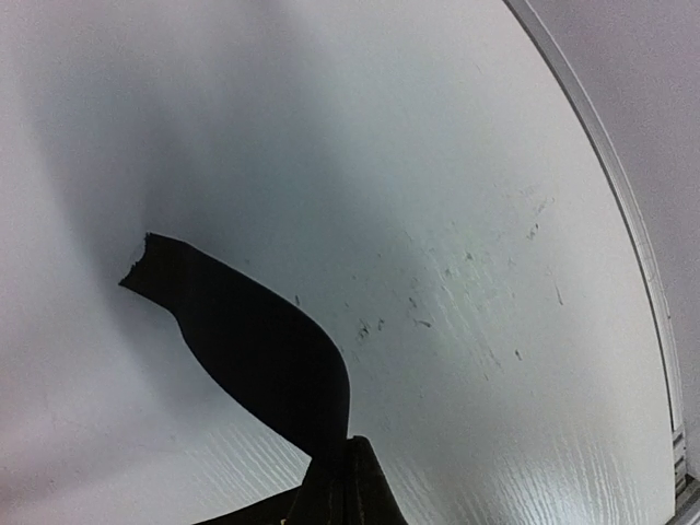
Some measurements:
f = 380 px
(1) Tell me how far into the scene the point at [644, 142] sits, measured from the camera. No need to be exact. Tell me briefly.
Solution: Around 130 mm.
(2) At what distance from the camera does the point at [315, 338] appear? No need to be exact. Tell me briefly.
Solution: Somewhere near 141 mm.
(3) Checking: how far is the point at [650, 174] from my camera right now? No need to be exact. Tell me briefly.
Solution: I'd say 134 mm.
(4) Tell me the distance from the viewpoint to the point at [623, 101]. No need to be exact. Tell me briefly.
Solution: Maybe 128 mm.
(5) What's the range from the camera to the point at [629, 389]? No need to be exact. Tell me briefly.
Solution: That's 154 mm.
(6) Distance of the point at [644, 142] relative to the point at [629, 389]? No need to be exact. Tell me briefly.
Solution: They're about 127 mm apart.
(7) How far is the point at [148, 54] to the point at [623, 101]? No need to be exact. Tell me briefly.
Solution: About 213 mm.
